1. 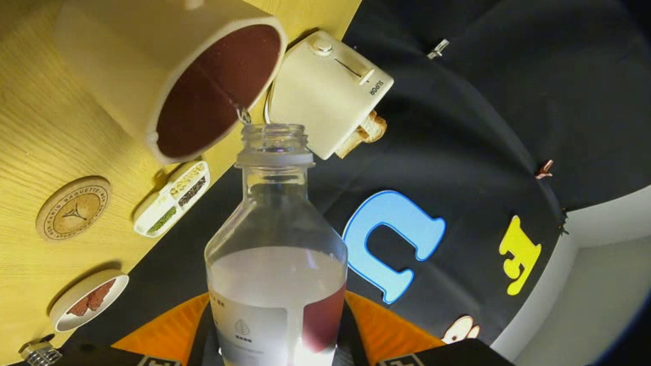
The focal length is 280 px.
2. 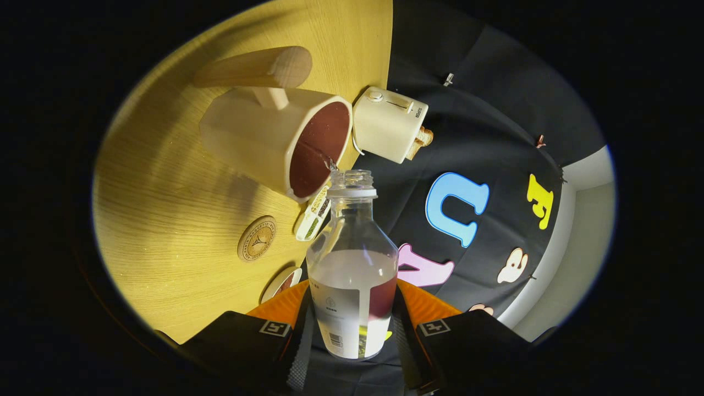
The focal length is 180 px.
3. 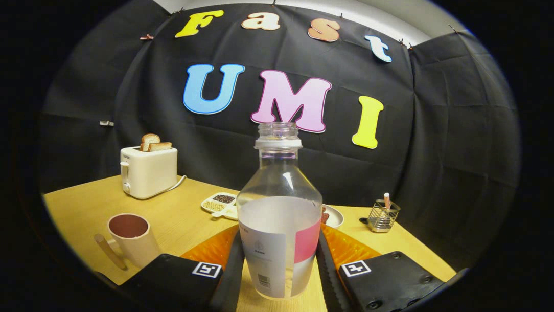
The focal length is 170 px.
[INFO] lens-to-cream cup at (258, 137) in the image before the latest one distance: 7.2 cm
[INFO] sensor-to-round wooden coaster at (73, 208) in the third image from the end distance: 16.1 cm
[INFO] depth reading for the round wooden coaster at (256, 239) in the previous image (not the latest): 22.2 cm
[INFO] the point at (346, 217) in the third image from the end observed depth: 76.3 cm
